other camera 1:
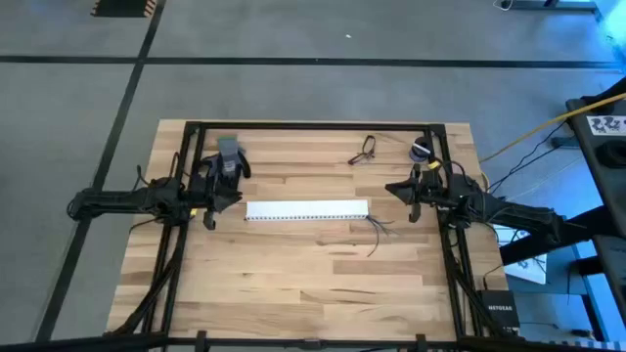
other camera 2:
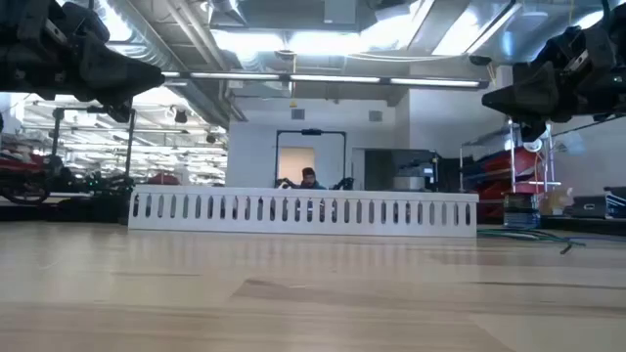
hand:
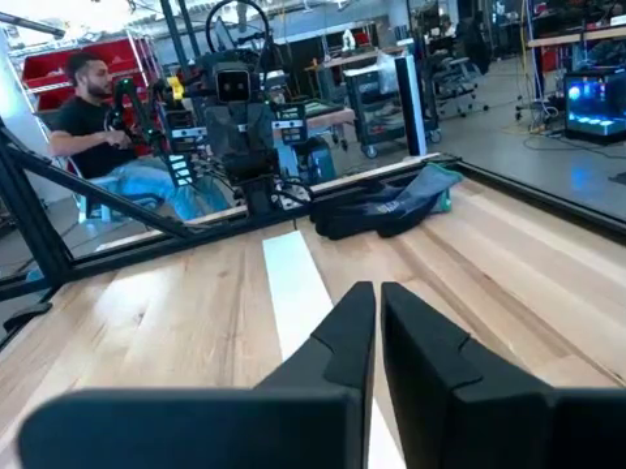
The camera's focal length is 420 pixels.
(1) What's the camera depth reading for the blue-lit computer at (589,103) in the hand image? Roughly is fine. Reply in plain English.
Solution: 302 centimetres, roughly.
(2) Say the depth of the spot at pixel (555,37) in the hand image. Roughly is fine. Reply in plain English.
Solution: The depth is 294 centimetres.
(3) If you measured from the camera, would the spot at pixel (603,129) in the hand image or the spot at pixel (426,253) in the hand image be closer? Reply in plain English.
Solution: The spot at pixel (426,253) in the hand image.
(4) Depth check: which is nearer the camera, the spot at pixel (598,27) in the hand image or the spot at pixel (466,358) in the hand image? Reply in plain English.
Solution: It looks like the spot at pixel (466,358) in the hand image is nearer.
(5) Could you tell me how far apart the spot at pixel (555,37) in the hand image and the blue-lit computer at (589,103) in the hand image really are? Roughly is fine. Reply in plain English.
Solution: It comes to 56 centimetres.
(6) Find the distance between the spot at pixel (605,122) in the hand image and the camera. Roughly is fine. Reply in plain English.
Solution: Roughly 287 centimetres.
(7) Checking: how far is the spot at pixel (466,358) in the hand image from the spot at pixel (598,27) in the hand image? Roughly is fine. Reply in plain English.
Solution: That's roughly 364 centimetres.
